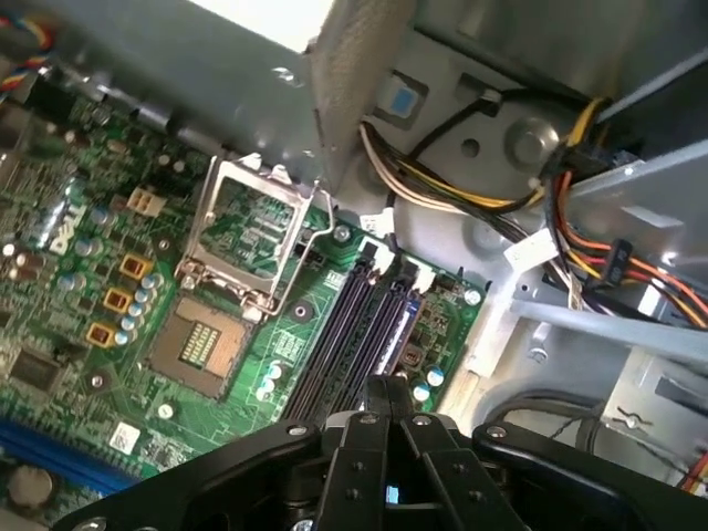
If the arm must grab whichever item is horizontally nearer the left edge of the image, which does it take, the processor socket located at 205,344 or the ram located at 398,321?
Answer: the processor socket
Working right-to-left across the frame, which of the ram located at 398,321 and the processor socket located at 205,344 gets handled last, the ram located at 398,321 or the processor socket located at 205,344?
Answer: the processor socket
